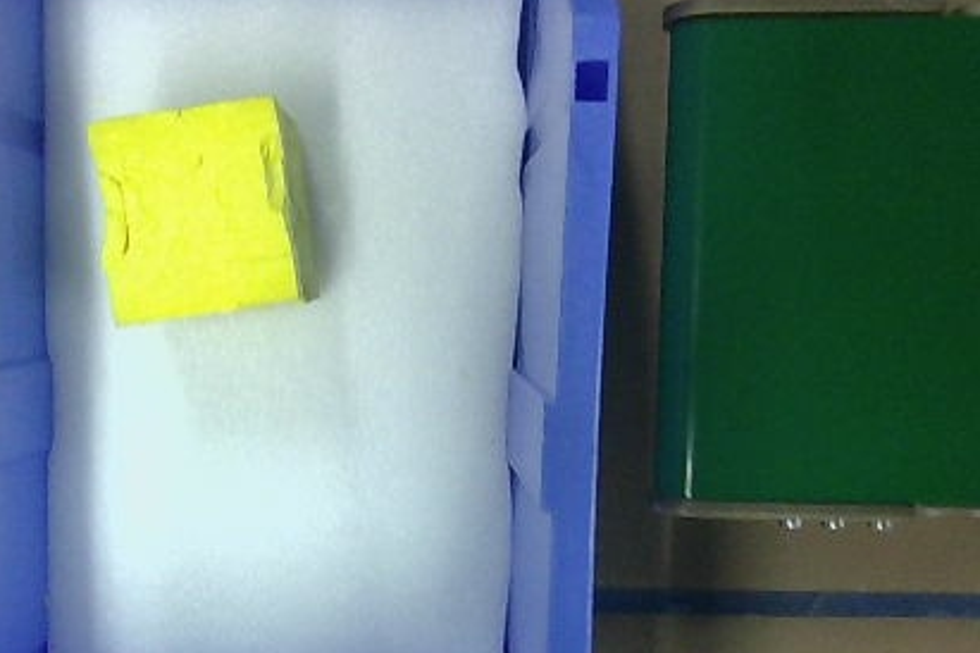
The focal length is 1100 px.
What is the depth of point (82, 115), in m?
0.397
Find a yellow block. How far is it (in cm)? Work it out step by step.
Location: (206, 234)
Opposite edges: (188, 111), (214, 310)
Size in pixels = √((214 − 188)² + (310 − 111)²) = 201 px
True size ≈ 6.1 cm
Depth = focal length × true size / size in pixels = 1100 × 6.1 / 201 = 33.4 cm
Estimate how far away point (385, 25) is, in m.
0.387
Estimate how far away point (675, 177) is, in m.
0.351
